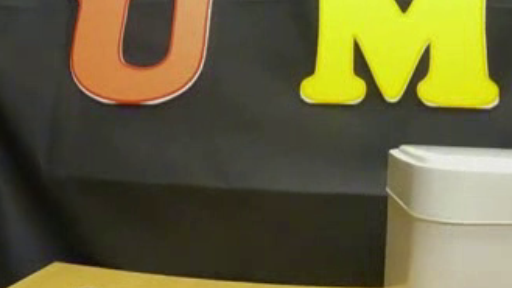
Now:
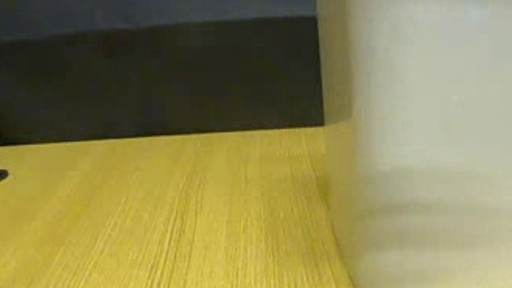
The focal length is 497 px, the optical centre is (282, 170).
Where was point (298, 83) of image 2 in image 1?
[364, 251]
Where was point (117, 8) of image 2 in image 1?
[215, 165]
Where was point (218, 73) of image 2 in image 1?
[296, 233]
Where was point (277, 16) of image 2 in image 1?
[352, 193]
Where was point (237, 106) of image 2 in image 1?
[308, 263]
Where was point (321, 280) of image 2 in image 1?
out of view
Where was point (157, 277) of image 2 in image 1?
out of view
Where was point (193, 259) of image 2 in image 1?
out of view
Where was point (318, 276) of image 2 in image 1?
out of view
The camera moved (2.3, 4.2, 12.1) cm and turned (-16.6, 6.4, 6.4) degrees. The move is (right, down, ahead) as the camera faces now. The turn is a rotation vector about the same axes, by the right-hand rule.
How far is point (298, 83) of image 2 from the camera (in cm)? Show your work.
Same point in image 1: (364, 251)
Lens distortion: too large to triangulate
Depth by eye ≈ 74.2 cm
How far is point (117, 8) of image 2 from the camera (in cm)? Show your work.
Same point in image 1: (215, 165)
Lens distortion: too large to triangulate
Depth by eye ≈ 68.5 cm
